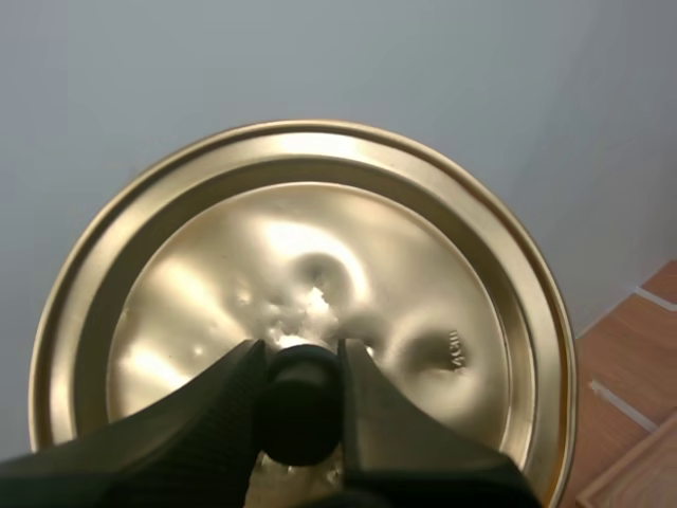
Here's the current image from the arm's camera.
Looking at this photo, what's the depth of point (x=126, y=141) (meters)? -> 0.266
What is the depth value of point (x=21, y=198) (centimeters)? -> 25.6
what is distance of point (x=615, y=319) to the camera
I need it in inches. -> 23.7
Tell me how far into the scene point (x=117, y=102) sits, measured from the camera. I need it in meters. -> 0.257
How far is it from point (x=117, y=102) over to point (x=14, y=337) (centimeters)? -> 18.0
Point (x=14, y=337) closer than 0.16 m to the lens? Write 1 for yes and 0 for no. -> 0
